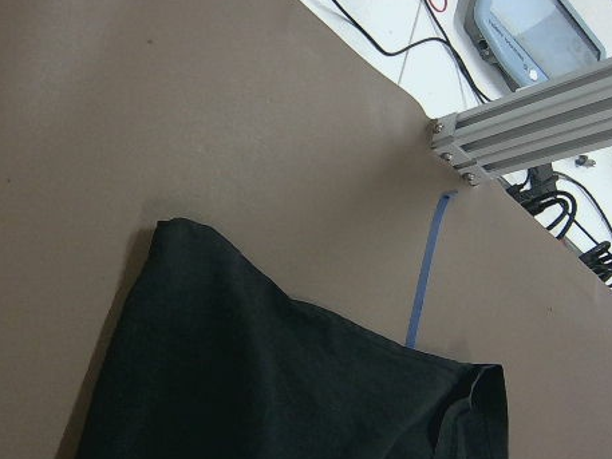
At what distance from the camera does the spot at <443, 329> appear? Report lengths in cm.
Looking through the camera, the spot at <443, 329> is about 51.6 cm away.
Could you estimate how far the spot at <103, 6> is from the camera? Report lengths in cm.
The spot at <103, 6> sits 35.8 cm from the camera.
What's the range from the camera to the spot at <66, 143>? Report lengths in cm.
The range from the camera to the spot at <66, 143> is 33.0 cm.
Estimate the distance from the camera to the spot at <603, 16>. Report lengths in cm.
The camera is separated from the spot at <603, 16> by 115.6 cm.
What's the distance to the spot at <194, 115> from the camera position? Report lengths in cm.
Measured from the camera, the spot at <194, 115> is 38.8 cm away.
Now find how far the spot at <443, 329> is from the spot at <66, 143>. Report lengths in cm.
Straight-line distance, the spot at <66, 143> to the spot at <443, 329>: 33.0 cm.
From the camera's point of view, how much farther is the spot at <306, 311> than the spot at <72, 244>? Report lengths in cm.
Behind the spot at <72, 244>, at a greater camera distance, sits the spot at <306, 311>, by 9.1 cm.
